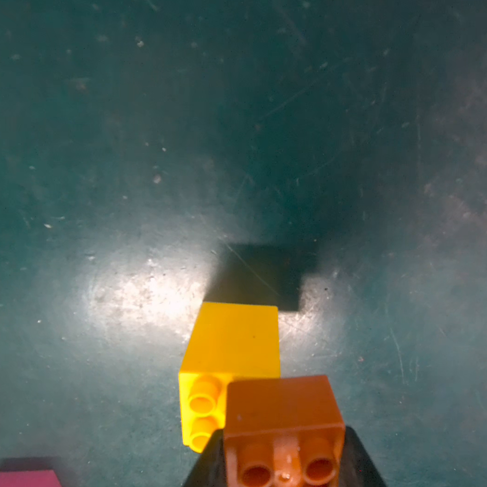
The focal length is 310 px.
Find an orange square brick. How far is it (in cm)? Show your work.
Position in the image: (284, 427)
Edges: (226, 459), (341, 452)
Span in pixels = sqrt((341 - 226)^2 + (459 - 452)^2) = 115 px
Real span: about 2.8 cm
Distance from the camera = focal length * real span / span in pixels = 310 * 2.8 / 115 = 7.5 cm
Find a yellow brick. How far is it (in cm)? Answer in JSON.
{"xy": [232, 352], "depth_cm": 10.4}
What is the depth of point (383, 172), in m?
0.11
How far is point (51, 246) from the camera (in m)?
0.12
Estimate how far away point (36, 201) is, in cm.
11.2
